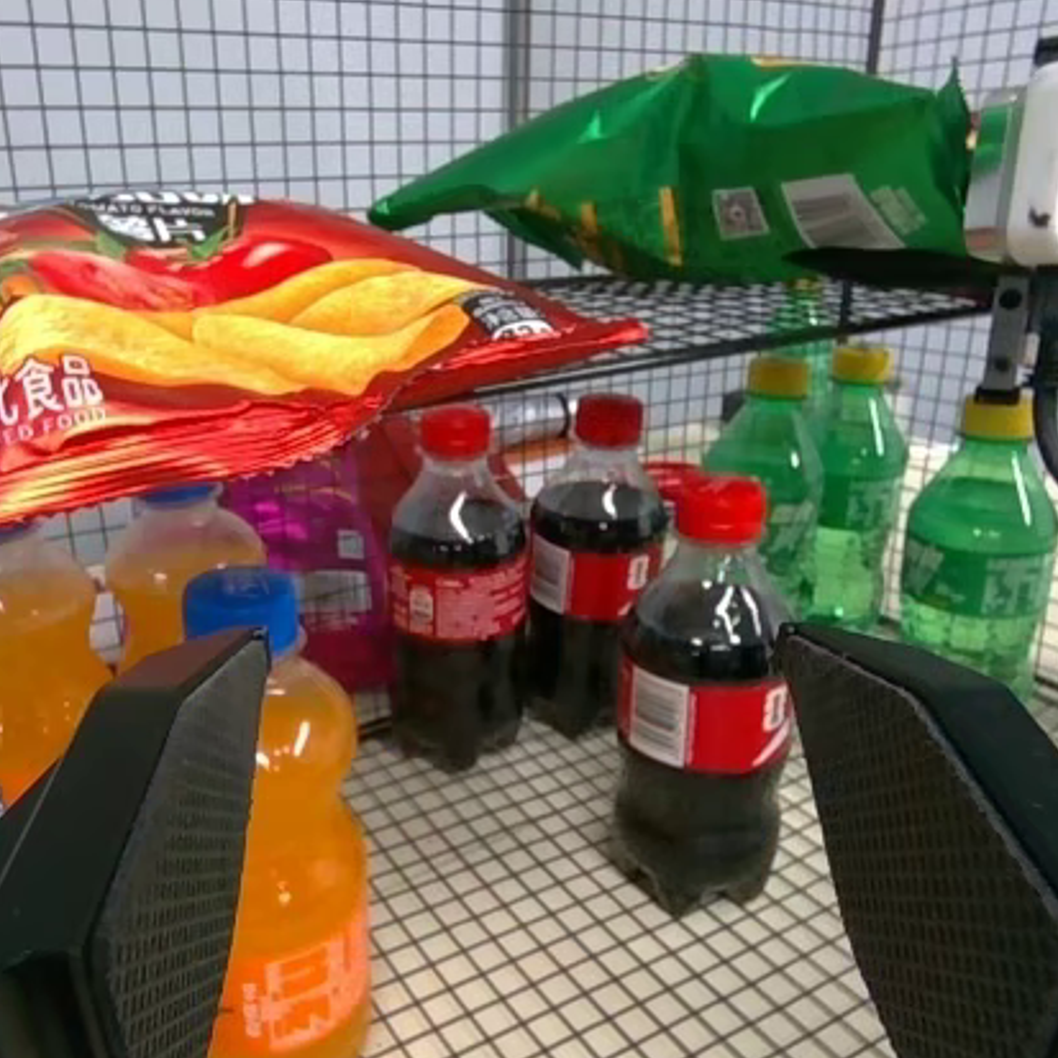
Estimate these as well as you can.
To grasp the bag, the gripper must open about 6.6cm.
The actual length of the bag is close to 16.1cm.
